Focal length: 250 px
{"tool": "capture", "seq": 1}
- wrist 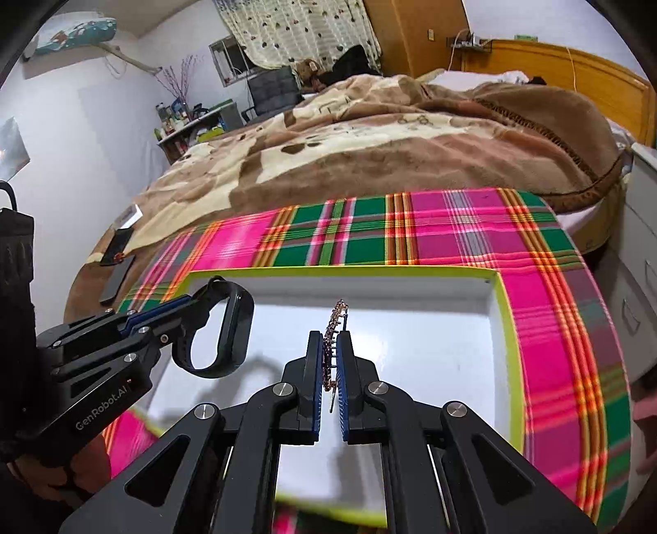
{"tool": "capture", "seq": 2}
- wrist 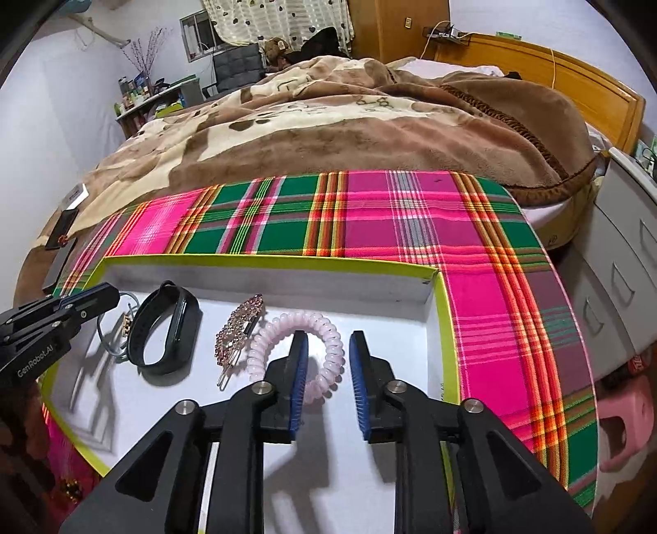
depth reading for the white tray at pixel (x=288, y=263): 142 millimetres
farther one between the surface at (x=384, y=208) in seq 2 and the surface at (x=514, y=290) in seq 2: The surface at (x=384, y=208) in seq 2
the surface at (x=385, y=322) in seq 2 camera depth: 142 millimetres
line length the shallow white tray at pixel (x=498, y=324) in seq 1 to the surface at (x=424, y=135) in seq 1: 597 millimetres
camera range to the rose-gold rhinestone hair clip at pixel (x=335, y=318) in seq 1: 146 millimetres
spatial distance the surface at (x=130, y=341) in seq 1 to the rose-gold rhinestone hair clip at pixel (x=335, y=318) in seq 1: 116 millimetres
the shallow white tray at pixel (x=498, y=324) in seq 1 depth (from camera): 136 millimetres
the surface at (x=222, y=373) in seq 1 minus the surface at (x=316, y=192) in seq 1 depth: -350 millimetres
